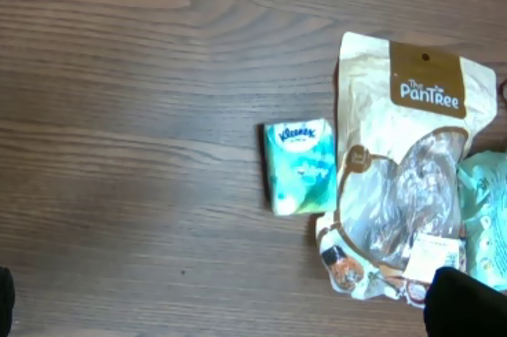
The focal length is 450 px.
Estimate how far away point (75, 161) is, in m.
0.364
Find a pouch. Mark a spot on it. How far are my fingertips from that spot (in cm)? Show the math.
Where the fingertips would meet: at (210, 284), depth ≈ 9.5 cm
Pouch: at (419, 96), depth ≈ 38.0 cm
Forward = object depth - fingertip depth = 38.0 - 9.5 = 28.5 cm
Right of the fingertips ≈ 17.5 cm
Down from the fingertips ≈ -5.9 cm
Distance = √(forward² + right² + down²) = √(28.5² + 17.5² + (-5.9)²) = 34.0 cm
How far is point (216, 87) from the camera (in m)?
0.383
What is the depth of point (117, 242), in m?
0.368
